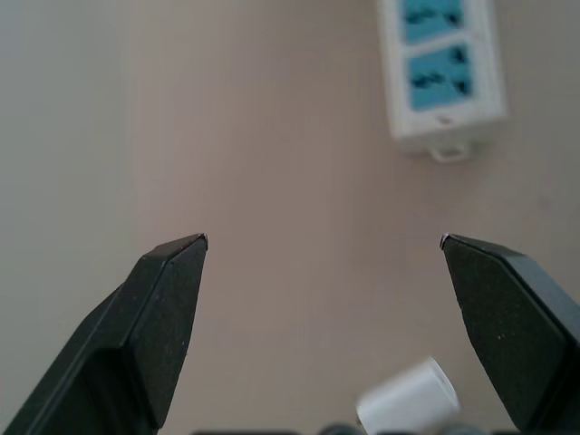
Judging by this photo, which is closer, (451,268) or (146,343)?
(146,343)

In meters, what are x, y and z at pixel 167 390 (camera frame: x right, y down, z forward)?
(-0.025, 0.035, 0.072)

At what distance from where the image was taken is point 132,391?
6.2 centimetres

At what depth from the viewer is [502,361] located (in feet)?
0.245

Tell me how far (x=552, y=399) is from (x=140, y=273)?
8.0 cm

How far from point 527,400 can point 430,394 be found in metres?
0.133

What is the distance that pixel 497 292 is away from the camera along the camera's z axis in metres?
0.077

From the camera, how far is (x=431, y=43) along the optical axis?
0.166 meters

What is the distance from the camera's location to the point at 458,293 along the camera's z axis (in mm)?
95

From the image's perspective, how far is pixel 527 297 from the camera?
2.64 inches

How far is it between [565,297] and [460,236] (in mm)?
34

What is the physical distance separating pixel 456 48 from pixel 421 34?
0.058ft

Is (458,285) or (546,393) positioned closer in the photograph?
(546,393)

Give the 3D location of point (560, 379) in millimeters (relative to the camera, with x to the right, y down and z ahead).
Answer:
(47, 28, 61)

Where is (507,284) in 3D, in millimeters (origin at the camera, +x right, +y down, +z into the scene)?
(45, 14, 73)

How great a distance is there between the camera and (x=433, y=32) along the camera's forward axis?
6.54 inches

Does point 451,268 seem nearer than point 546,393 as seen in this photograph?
No

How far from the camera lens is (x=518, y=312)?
69 millimetres

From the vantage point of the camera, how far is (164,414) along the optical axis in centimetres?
7.1

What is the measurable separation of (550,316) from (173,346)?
72 mm

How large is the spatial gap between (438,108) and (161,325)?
0.499ft
